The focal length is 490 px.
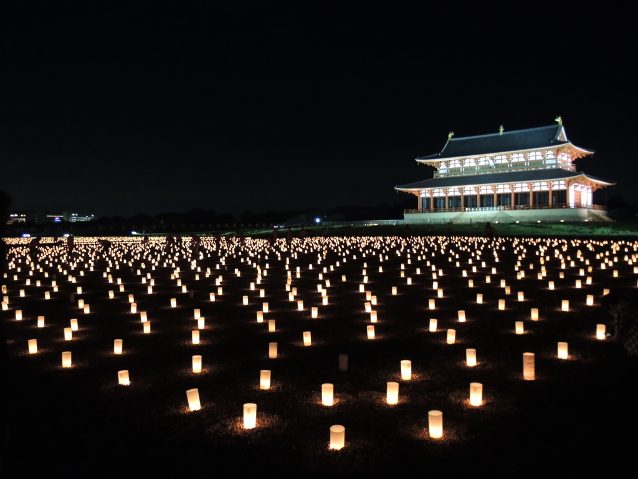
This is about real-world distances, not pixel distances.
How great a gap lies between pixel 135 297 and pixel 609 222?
111 ft

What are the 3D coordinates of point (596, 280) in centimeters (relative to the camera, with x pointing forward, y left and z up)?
(1228, -700, -104)

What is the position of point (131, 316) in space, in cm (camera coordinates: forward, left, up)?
(912, 352, -144)

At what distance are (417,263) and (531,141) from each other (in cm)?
3636

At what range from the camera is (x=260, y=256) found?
70.3 feet

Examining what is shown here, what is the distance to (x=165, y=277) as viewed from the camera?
15125 millimetres

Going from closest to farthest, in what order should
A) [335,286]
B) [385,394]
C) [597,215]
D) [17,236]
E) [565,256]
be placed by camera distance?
[385,394]
[335,286]
[565,256]
[597,215]
[17,236]

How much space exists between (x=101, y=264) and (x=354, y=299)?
1326 centimetres

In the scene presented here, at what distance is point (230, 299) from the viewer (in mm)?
10859

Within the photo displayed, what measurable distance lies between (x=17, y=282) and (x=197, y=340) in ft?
34.6

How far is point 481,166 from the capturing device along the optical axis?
165 feet

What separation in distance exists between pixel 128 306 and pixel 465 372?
733cm

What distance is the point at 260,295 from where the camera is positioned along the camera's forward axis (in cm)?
1102

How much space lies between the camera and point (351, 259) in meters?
19.1

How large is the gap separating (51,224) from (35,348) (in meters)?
81.2

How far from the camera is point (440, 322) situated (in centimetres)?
805

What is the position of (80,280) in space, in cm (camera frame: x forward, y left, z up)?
(1467, 720, -125)

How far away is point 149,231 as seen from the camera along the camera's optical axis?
64125mm

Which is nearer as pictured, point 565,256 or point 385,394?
point 385,394

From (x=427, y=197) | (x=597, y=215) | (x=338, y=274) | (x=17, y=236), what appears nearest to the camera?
(x=338, y=274)

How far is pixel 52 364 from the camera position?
6.16 m

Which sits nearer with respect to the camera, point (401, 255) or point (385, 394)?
point (385, 394)

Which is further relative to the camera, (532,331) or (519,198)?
(519,198)
